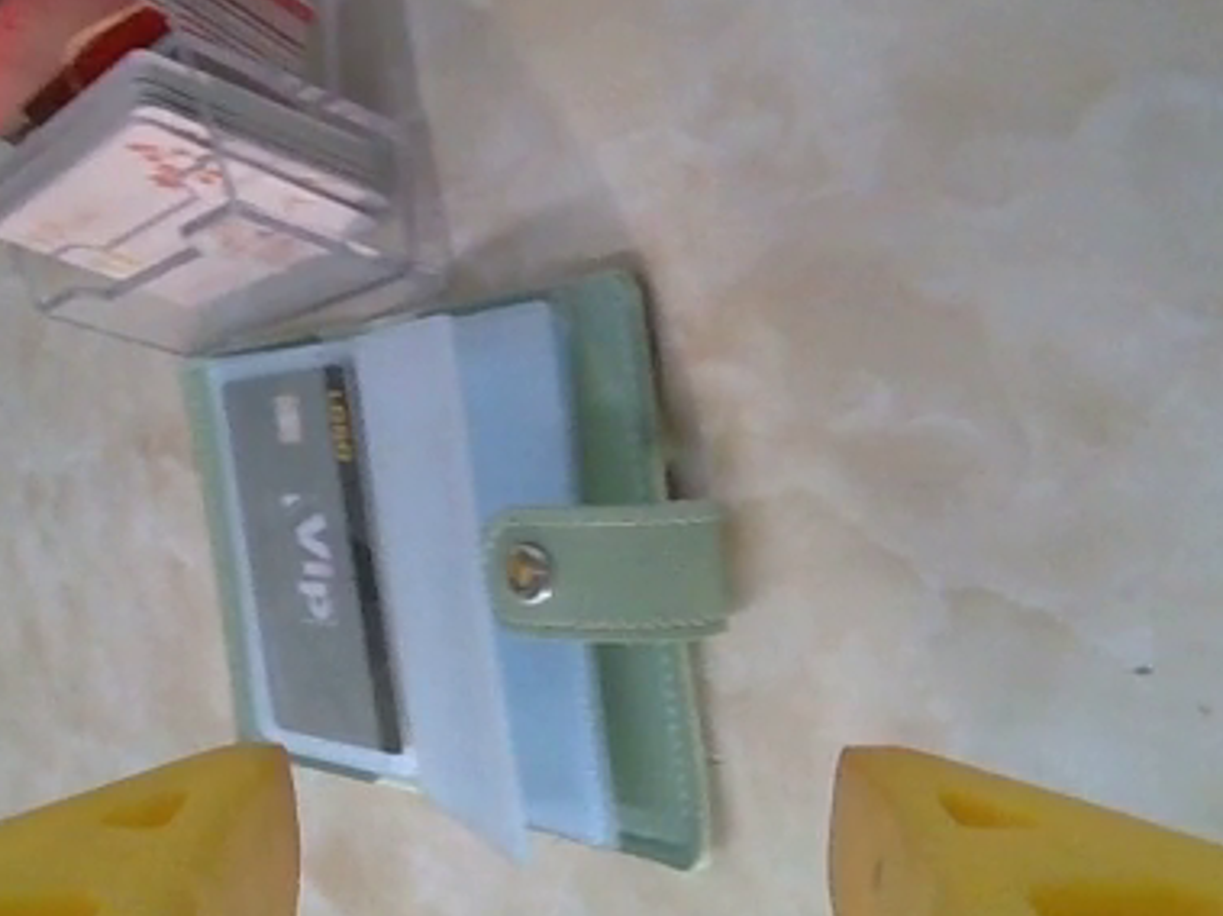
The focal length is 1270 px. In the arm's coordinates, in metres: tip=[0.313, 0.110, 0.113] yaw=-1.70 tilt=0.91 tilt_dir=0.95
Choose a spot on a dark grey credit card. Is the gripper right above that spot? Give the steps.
Dark grey credit card: pixel (295, 443)
Where the gripper would land: (1159, 568)
Error right in the image ≈ -0.187 m
Error up in the image ≈ -0.005 m (measured in the arm's xy plane; from this camera angle, the point appears above the landing spot)
Image right, in the arm's axes = (cos(yaw), sin(yaw)) = (cos(-1.70), sin(-1.70)) = (-0.129, -0.992)
Image up, in the arm's axes = (-sin(yaw), cos(yaw)) = (0.992, -0.129)
Move = error right × image right + error up × image up = -0.187 × (-0.129, -0.992) + (-0.005) × (0.992, -0.129) = (0.019, 0.186) m
New position = tip + move = (0.313, 0.110) + (0.019, 0.186) = (0.332, 0.296) m
Length of the move = √(0.019² + 0.186²) = 0.187 m
Lined up (within 0.02 m)? 0.187 ≥ 0.02, so no
